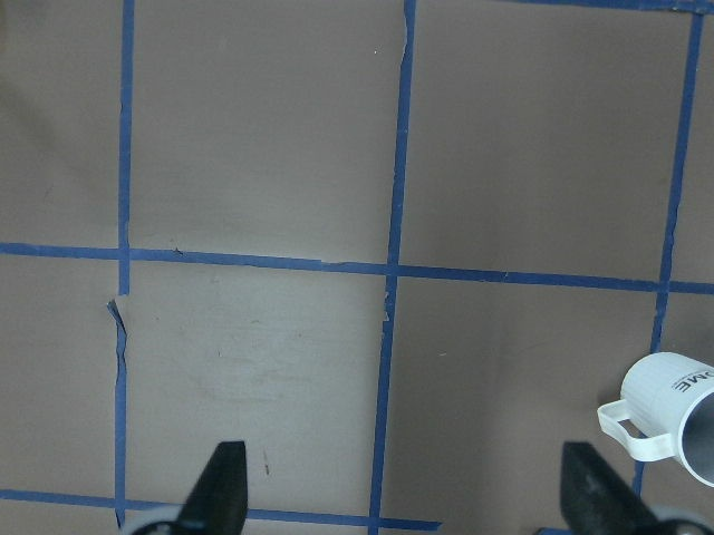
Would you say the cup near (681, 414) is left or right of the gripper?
right
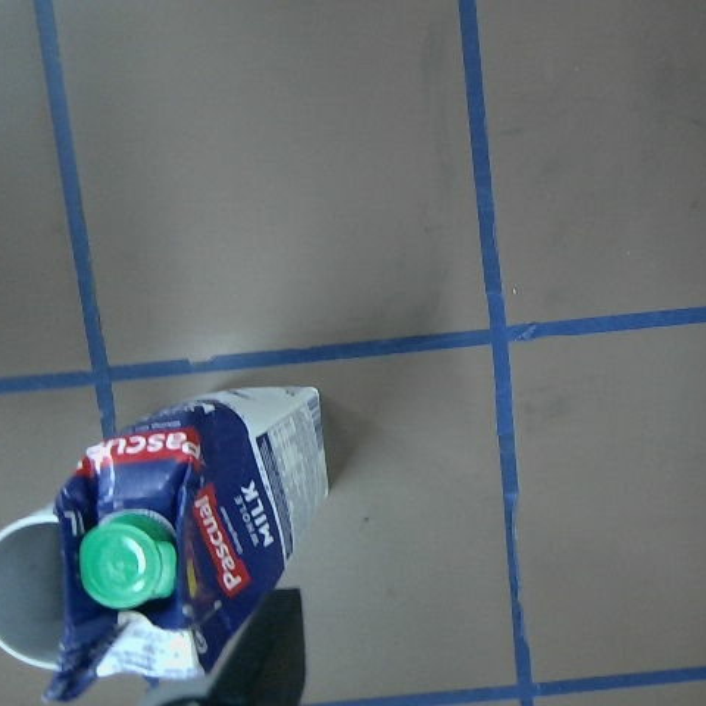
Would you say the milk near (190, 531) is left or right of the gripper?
left
